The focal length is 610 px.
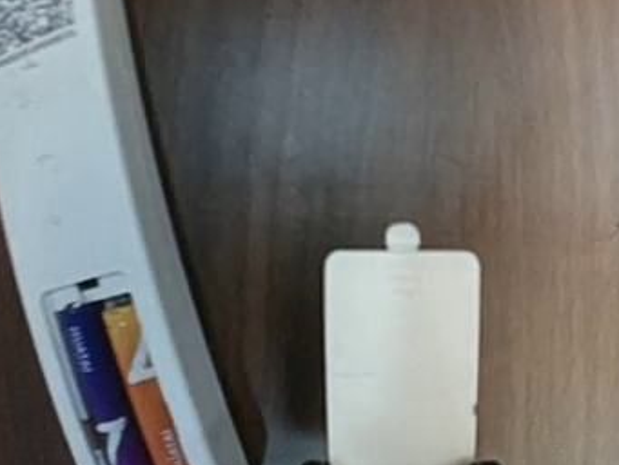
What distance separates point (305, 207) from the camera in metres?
0.139

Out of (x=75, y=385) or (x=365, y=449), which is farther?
(x=75, y=385)

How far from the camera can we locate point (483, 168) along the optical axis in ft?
0.433

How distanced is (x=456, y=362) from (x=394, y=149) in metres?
0.058

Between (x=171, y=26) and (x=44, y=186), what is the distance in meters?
0.050

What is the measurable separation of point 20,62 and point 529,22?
0.388 feet

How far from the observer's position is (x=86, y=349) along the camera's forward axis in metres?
0.129

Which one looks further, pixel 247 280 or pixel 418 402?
pixel 247 280

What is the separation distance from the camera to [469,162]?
133mm

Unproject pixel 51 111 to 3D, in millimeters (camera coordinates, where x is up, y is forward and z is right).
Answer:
(25, 127, -58)

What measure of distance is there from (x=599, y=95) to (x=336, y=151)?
2.46 inches

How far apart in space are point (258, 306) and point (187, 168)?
0.120 ft

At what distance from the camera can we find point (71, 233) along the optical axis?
128 mm

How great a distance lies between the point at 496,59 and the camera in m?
0.130

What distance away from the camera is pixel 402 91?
5.29 inches

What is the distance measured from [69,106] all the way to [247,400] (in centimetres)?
7.9

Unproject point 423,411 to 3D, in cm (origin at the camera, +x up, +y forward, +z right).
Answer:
(-2.9, 9.3, 1.8)

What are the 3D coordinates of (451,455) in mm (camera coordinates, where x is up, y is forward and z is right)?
(-37, 94, 22)

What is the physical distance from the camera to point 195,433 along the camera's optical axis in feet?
0.411

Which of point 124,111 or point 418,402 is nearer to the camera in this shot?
point 418,402

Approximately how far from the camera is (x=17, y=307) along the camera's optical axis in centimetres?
15.4
